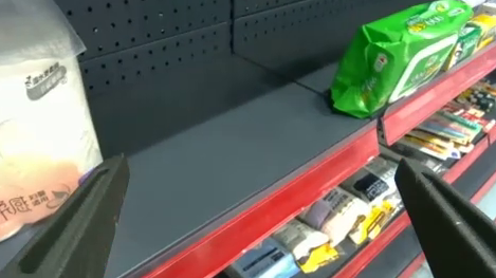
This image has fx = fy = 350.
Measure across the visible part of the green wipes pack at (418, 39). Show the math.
True size ≈ 21.7 cm
Edges: (330, 91), (472, 9)
Size in the image = √((472 - 330)² + (91 - 9)²) = 164 px
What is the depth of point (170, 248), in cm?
31.7
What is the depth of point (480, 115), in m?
1.197
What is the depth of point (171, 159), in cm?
40.8
